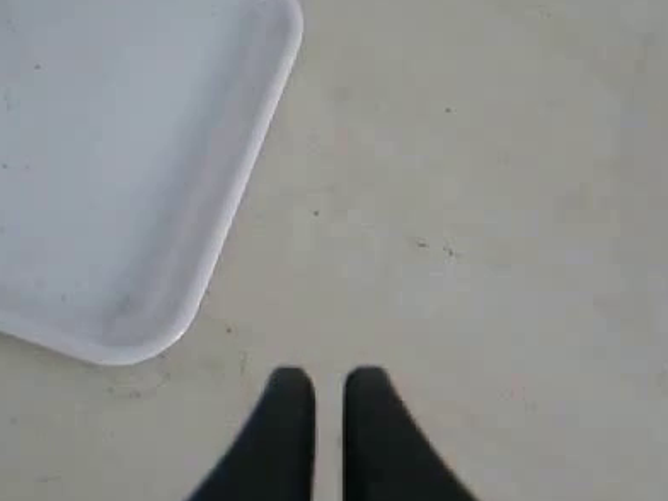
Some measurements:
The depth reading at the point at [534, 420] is 373 mm.
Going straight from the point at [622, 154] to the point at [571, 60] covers 56 mm.
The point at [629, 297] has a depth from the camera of 405 mm.
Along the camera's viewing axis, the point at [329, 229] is 369 mm out.
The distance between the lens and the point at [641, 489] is 379 mm.
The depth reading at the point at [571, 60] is 436 mm.
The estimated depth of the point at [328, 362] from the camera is 353 mm.
